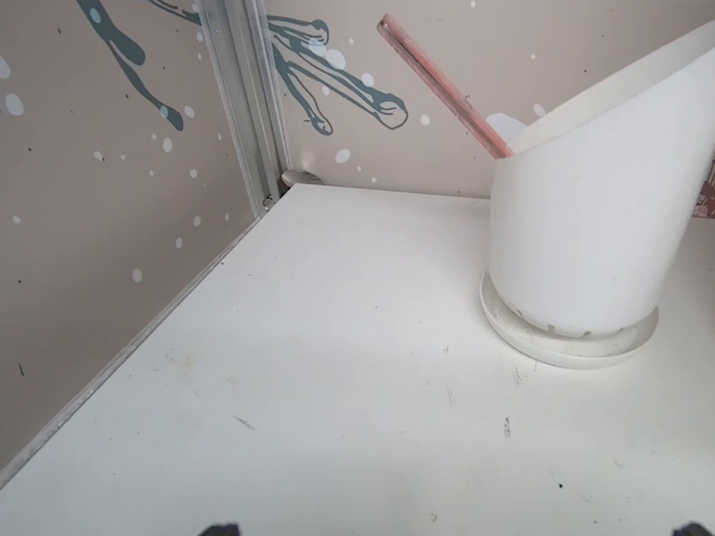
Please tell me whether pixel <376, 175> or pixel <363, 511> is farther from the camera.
Pixel <376, 175>.
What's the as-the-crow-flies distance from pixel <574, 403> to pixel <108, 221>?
35.2 cm.
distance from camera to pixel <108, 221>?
38.4 cm.
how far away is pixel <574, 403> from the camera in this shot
23.3 cm.
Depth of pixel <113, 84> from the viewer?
37.8 cm.
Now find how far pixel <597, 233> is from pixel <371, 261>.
20.0 cm.
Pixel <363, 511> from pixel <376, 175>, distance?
37.0 cm.
